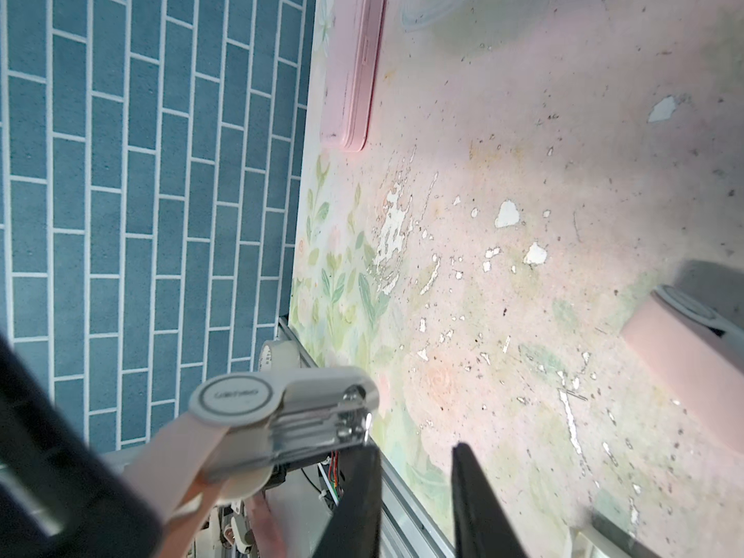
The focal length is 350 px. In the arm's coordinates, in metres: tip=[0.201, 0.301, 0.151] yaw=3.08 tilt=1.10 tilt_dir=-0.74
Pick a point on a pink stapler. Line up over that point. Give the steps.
Pink stapler: pixel (251, 424)
Where the gripper would land: (407, 462)
Error right in the picture ≈ -0.025 m
Error up in the picture ≈ 0.010 m
Picture right, in the arm's axes = (cos(yaw), sin(yaw)) = (cos(3.08), sin(3.08)) = (-0.998, 0.062)
Picture up, in the arm's axes = (-sin(yaw), cos(yaw)) = (-0.062, -0.998)
Move = error right · picture right + error up · picture up = -0.025 · (-0.998, 0.062) + 0.010 · (-0.062, -0.998) = (0.024, -0.012) m
Goal = tip + move = (0.201, 0.301) + (0.024, -0.012) = (0.225, 0.289) m
Length of the move = √(0.024² + (-0.012)²) = 0.027 m
Already lined up (within 0.02 m)? 0.027 ≥ 0.02, so no
